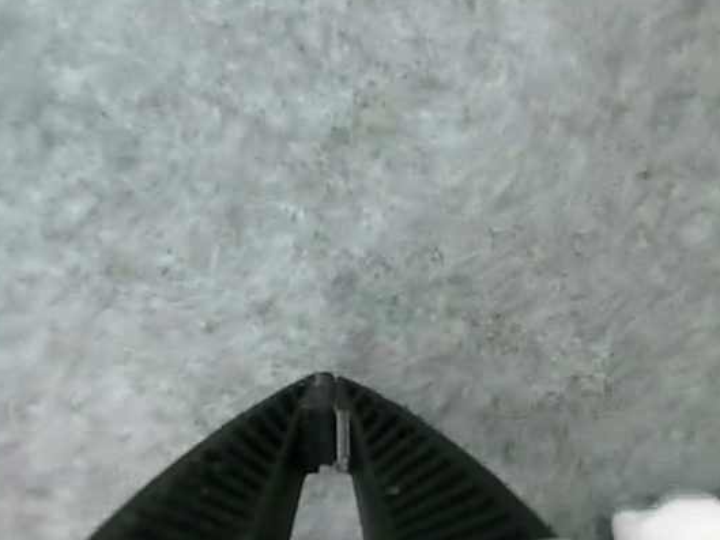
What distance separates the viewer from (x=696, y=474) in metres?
0.139

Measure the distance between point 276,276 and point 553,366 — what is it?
0.204 feet

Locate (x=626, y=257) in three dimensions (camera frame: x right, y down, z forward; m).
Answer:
(0.056, -0.003, 0.132)

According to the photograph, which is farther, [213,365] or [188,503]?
[213,365]

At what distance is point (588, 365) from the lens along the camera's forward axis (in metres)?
0.134

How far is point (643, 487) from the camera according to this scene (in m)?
0.139

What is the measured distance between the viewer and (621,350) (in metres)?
0.134

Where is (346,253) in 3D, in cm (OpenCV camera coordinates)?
(-0.3, -0.3, 12.7)

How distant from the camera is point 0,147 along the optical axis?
121 mm

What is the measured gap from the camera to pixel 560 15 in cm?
12.4

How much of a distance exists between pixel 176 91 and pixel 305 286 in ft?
0.151

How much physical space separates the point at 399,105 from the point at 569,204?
0.041m

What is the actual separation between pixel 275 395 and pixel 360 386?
0.052 ft

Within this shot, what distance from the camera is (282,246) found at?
0.414 feet

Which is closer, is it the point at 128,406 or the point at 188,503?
the point at 188,503

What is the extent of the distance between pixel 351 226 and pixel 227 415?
0.155ft

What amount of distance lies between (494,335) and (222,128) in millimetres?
70

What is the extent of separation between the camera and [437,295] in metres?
0.130

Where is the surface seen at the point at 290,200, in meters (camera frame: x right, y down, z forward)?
(-0.014, -0.014, 0.125)

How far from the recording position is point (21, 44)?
0.118m

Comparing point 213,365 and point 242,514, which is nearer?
point 242,514
